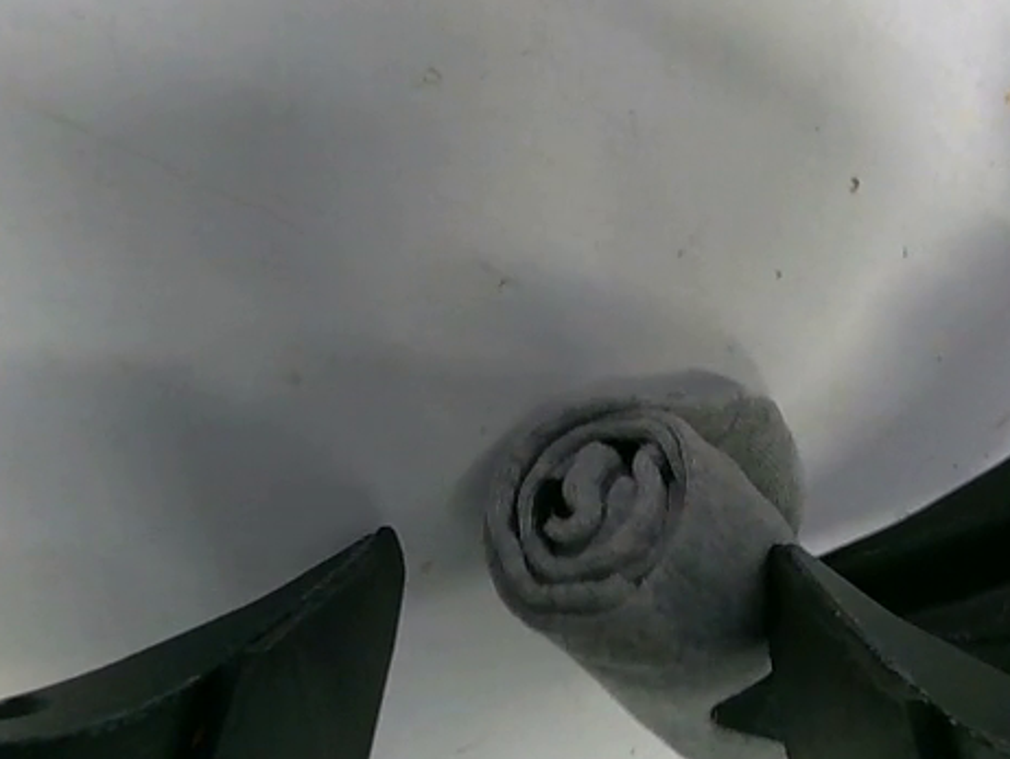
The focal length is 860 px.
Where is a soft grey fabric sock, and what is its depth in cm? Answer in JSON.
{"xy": [641, 499], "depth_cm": 14.4}
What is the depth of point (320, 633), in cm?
10.9
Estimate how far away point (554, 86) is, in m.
0.128
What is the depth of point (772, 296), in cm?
17.1
